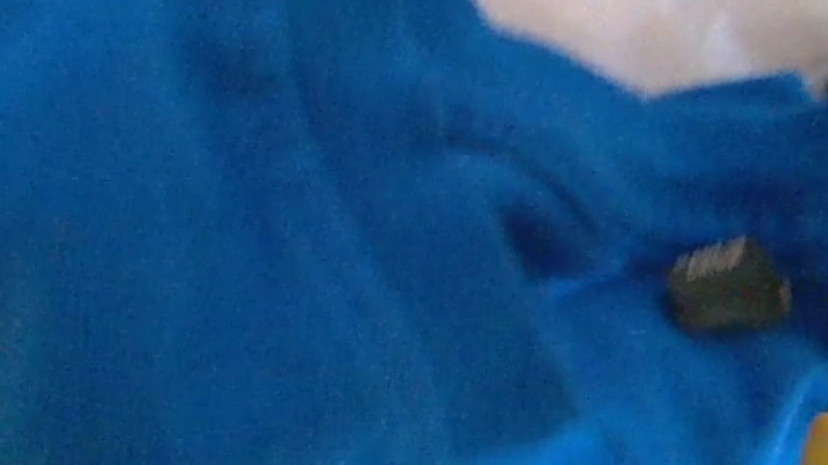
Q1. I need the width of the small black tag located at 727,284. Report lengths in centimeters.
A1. I'd put it at 1.3 cm.

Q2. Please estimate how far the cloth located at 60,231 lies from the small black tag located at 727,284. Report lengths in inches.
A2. Estimated: 3.7 in.

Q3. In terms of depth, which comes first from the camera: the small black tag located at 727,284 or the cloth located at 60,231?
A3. Going with the cloth.

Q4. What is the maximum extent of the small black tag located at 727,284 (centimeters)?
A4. Around 1.9 cm, longest side.

